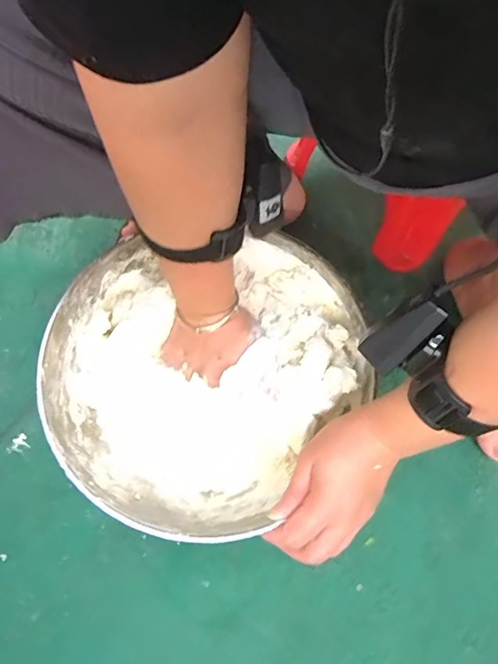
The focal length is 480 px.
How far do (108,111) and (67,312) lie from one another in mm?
263

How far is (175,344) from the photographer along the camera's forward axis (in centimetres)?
46.1

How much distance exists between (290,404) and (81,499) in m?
0.234

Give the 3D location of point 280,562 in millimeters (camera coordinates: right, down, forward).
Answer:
(31, 222, 463)

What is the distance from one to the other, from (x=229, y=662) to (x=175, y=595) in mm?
74

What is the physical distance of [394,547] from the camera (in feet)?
1.537

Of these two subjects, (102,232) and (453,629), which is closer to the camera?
(453,629)

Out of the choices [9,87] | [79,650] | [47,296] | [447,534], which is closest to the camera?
[9,87]

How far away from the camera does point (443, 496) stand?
489 millimetres

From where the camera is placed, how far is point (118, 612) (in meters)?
0.438

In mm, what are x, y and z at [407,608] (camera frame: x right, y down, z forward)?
(147, 256, 445)

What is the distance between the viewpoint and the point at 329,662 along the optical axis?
0.429m

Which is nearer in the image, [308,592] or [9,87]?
[9,87]

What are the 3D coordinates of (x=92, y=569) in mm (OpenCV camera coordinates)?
(-149, 225, 455)

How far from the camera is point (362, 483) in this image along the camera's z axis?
14.71 inches

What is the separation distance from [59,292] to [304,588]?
0.420 meters

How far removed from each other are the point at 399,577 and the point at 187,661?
0.684 ft

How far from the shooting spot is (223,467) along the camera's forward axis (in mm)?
495

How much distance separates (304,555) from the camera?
15.05 inches

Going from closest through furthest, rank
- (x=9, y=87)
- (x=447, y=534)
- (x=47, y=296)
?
(x=9, y=87) → (x=447, y=534) → (x=47, y=296)

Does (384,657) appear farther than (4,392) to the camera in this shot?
No

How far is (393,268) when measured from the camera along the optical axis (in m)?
0.585

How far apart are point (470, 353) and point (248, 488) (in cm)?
26.8
